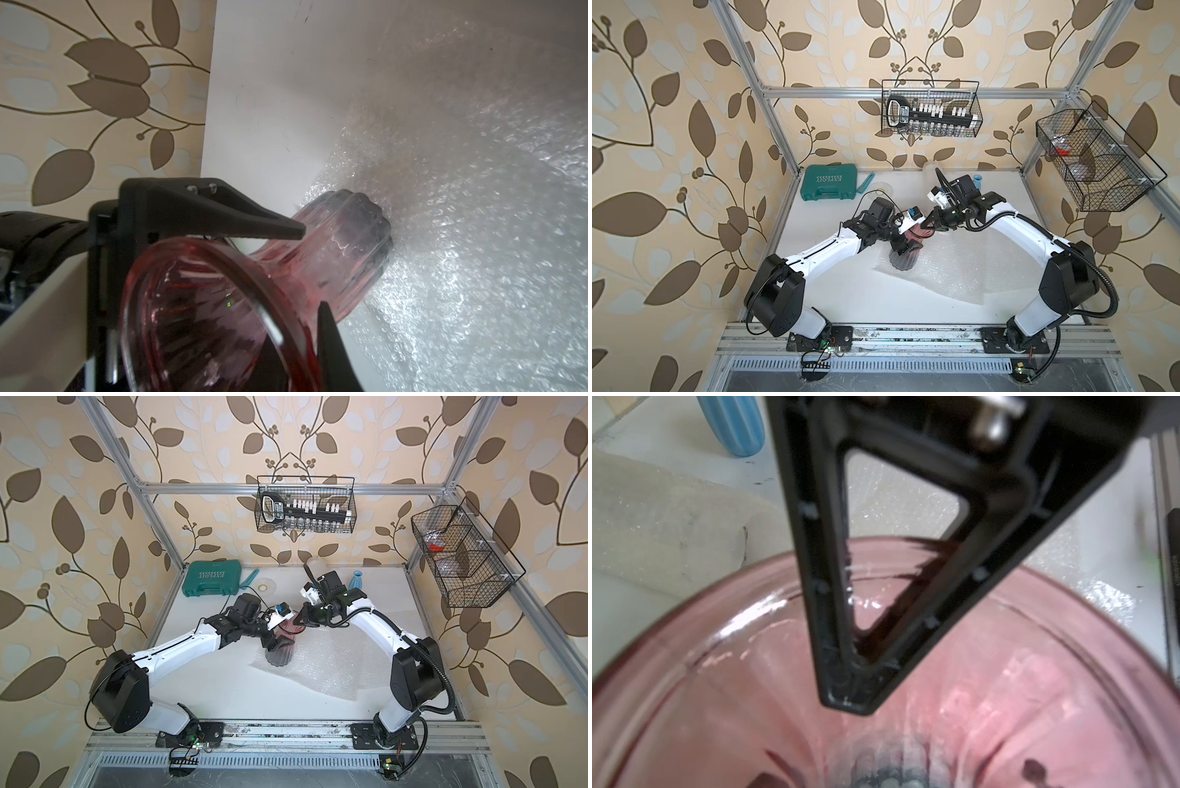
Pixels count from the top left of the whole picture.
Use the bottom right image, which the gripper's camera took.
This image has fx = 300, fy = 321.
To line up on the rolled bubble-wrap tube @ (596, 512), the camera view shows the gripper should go up.
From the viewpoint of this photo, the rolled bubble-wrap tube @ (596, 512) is 23.0cm away.
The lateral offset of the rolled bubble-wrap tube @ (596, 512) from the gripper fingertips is 24.0cm left.
